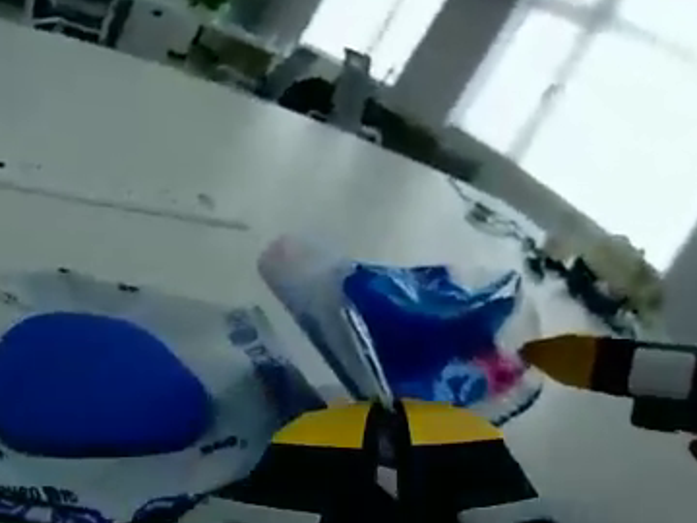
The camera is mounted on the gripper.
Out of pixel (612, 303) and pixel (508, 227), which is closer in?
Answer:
pixel (612, 303)
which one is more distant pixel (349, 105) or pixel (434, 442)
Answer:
pixel (349, 105)
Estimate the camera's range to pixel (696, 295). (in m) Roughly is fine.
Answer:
1.5 m
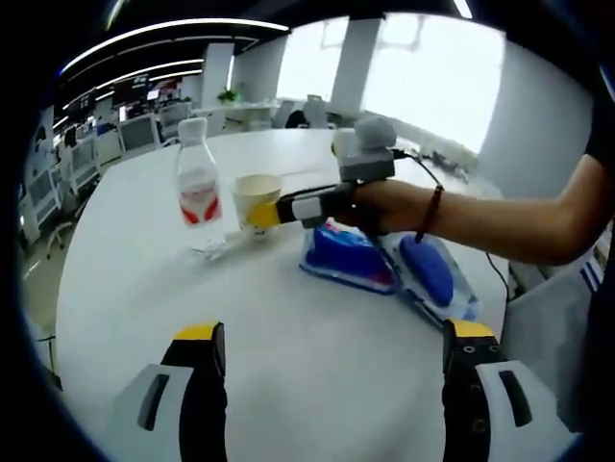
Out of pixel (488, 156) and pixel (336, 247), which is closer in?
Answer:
pixel (336, 247)
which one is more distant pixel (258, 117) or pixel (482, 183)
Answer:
pixel (258, 117)
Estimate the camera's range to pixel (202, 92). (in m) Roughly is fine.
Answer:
3.4 m
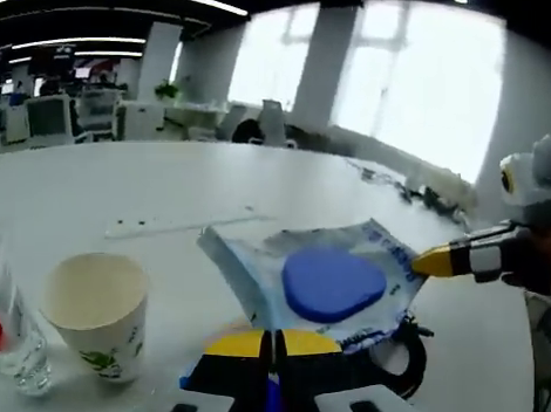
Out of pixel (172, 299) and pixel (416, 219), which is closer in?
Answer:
pixel (172, 299)
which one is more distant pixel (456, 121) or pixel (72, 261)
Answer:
pixel (456, 121)
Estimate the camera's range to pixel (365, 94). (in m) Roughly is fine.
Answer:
2.4 m
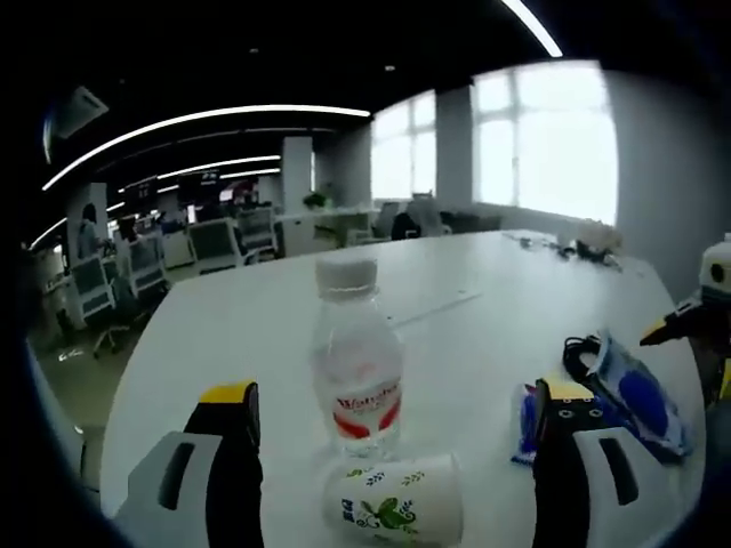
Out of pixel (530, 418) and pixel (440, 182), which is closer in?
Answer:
pixel (530, 418)
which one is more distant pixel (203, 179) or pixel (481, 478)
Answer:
pixel (203, 179)
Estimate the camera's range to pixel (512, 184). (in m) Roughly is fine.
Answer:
2.3 m
